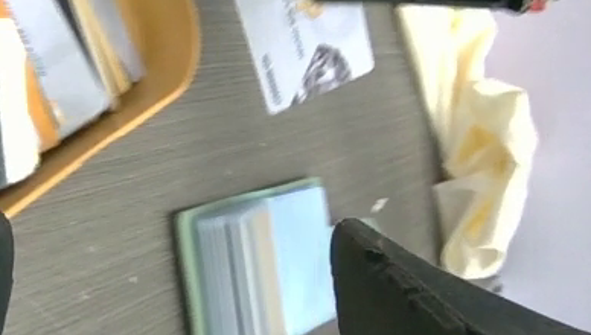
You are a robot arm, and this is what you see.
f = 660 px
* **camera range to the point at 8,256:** 0.137 meters.
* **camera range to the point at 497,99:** 0.707 meters.
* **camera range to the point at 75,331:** 0.299 meters.
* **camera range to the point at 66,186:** 0.300 meters.
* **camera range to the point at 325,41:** 0.292 meters.
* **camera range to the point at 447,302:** 0.094 meters.
